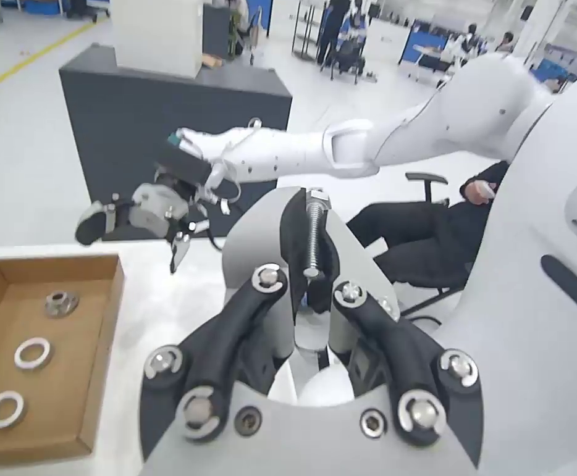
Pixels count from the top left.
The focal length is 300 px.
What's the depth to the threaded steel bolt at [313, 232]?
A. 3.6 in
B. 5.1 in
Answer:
B
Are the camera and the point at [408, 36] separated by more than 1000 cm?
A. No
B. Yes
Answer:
A
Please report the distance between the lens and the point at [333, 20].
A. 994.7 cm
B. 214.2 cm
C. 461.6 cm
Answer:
C
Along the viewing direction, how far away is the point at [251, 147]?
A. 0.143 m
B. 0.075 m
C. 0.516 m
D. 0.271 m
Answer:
C
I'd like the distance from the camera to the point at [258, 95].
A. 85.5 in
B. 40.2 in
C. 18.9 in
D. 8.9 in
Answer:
B
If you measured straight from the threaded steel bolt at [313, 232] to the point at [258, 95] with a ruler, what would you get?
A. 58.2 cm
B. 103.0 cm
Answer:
B
